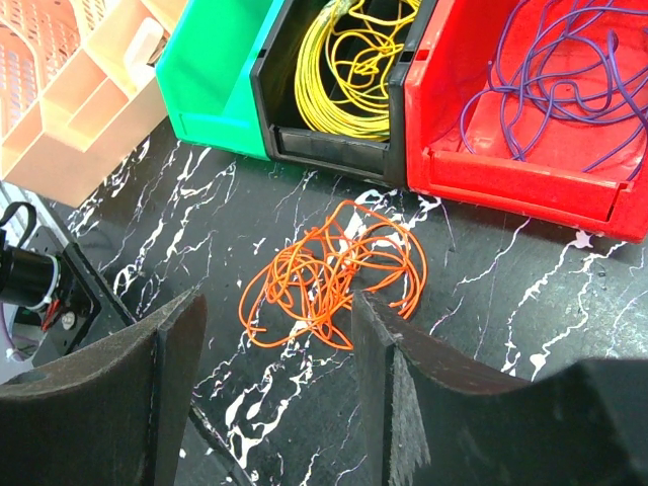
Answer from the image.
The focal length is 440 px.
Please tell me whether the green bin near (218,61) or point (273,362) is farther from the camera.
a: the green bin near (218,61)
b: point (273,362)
a
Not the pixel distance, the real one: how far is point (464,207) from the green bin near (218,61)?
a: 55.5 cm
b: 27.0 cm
b
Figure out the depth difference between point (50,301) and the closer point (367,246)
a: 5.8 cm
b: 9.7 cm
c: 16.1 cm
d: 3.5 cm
c
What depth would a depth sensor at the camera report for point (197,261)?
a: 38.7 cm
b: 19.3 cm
a
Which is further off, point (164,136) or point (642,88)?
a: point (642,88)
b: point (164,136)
b
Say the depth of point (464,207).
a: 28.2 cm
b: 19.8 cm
a
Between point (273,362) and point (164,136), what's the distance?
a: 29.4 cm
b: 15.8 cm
a
